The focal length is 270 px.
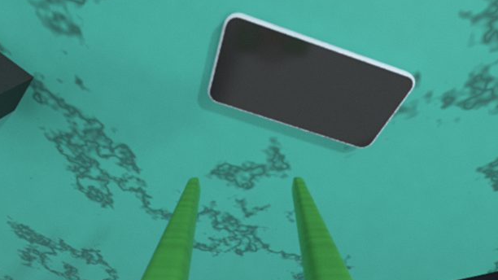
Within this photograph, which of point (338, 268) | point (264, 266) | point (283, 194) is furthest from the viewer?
point (264, 266)

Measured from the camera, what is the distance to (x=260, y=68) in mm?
206

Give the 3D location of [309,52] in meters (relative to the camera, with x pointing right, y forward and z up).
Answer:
(0.044, 0.196, 0.064)

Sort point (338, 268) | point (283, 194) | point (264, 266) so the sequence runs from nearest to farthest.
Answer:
point (338, 268) → point (283, 194) → point (264, 266)

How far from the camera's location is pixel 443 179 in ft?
0.860

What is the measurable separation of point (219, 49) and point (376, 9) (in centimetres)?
11.4

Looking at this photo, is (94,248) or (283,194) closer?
(283,194)

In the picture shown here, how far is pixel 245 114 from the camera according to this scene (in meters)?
0.240

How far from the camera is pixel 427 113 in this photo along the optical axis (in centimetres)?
22.4

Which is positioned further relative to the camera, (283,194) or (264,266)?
(264,266)

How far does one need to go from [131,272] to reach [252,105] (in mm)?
362

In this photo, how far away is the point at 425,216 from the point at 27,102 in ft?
1.390

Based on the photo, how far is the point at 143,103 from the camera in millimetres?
242

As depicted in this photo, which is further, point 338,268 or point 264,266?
point 264,266

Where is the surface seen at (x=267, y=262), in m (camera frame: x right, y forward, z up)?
(0.026, 0.371, -0.170)

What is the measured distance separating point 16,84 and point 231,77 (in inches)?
7.15

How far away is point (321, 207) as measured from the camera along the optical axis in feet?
0.983

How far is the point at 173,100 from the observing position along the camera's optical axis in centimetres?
23.8

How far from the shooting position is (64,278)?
1.491 ft

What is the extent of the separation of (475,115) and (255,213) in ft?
0.748

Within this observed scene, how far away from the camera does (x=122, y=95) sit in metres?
0.239

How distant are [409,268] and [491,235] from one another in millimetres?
99

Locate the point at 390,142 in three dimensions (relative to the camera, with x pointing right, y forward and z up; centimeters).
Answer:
(12.8, 24.4, -0.3)
